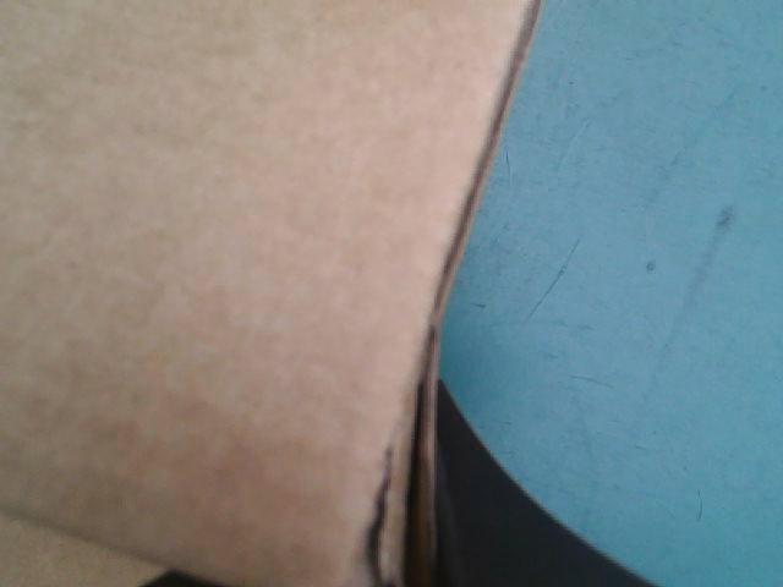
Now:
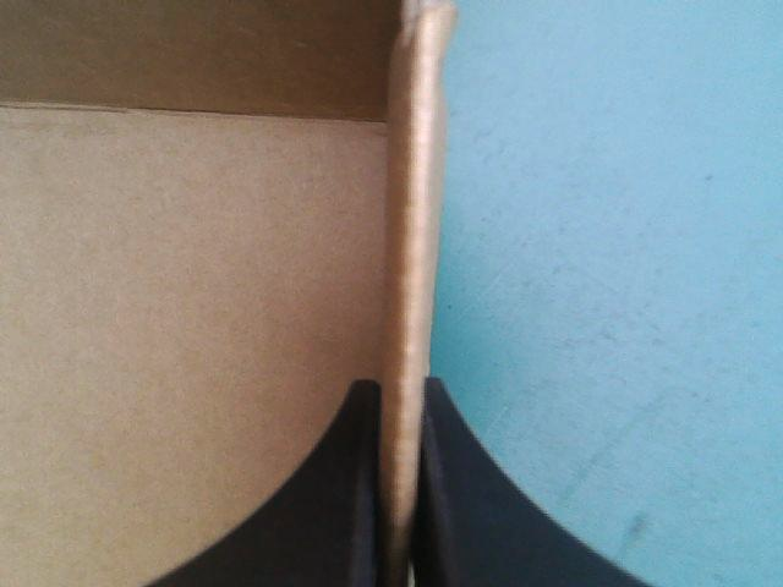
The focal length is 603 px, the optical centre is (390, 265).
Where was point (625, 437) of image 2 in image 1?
[703, 135]
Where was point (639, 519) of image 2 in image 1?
[725, 212]
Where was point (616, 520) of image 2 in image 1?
[702, 216]
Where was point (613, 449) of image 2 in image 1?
[693, 149]
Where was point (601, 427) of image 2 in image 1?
[679, 129]
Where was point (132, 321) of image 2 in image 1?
out of view
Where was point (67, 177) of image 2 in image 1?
out of view
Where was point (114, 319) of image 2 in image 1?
out of view
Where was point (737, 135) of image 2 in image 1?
out of view
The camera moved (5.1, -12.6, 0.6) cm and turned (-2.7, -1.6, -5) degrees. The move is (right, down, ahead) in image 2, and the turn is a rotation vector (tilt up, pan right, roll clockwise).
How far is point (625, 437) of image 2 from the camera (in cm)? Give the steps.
Match in image 1: (703, 135)
Lens distortion: small
With the camera's turn undone = (703, 135) rotated by (2.7, 1.6, 5) degrees = (740, 132)
Parallax in y = 132 - 437 = -305 px
Pixels from centre = 132 - 265 = -133 px
Depth = (focal length · move down - pixels from centre · move ahead) / parallax = (603 · (-12.6) - (-133) · 0.6) / (-305) = (-7597.8 - (-79.8)) / (-305) = -7518 / (-305) = 24.6 cm
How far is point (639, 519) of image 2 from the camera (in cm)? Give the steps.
Match in image 1: (725, 212)
Lens distortion: small
With the camera's turn undone = (725, 212) rotated by (2.7, 1.6, 5) degrees = (754, 213)
Parallax in y = 213 - 519 = -306 px
Pixels from centre = 213 - 265 = -52 px
Depth = (focal length · move down - pixels from centre · move ahead) / parallax = (603 · (-12.6) - (-52) · 0.6) / (-306) = (-7597.8 - (-31.2)) / (-306) = -7566.6 / (-306) = 24.7 cm
